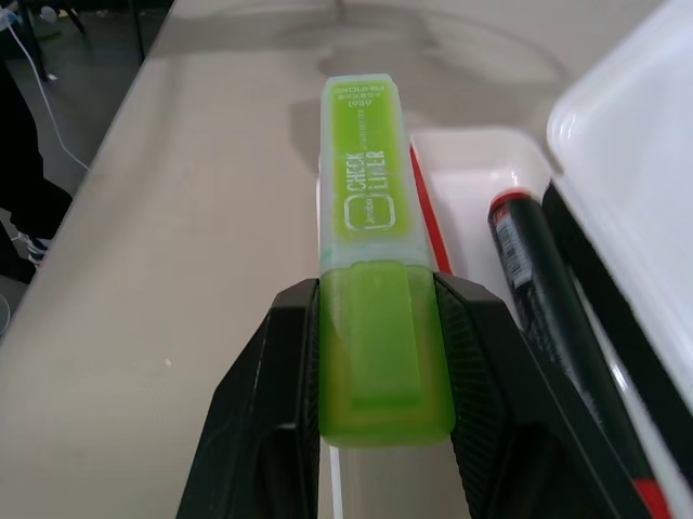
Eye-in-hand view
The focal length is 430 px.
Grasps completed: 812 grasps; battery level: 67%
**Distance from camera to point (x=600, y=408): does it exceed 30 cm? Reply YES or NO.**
NO

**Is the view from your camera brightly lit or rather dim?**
It is rather dim, with muted, soft lighting.

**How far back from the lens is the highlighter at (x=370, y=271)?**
9.1 cm

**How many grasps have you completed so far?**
I have completed 812 grasps.

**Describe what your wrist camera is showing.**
A black gripper holds a green highlighter above a pale table, beside an open white container with a black and red marker in it.

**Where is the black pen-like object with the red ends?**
In the white tray

